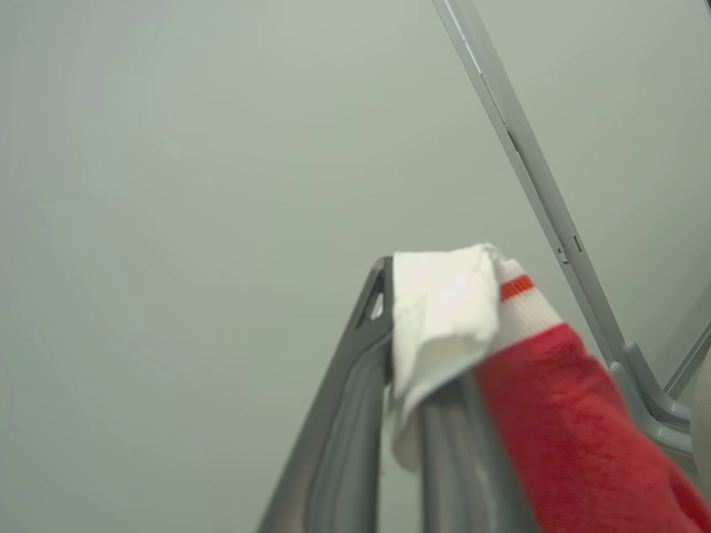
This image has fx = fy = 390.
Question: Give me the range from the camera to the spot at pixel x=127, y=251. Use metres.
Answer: That's 0.426 metres.

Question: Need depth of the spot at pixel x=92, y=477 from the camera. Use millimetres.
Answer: About 415 millimetres from the camera.

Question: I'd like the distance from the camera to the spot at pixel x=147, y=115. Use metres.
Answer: Roughly 0.434 metres from the viewpoint.

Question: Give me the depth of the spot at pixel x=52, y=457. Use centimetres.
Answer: Its depth is about 40.0 centimetres.

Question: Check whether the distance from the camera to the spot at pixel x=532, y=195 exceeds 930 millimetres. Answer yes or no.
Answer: no

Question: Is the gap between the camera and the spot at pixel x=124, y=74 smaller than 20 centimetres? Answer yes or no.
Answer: no

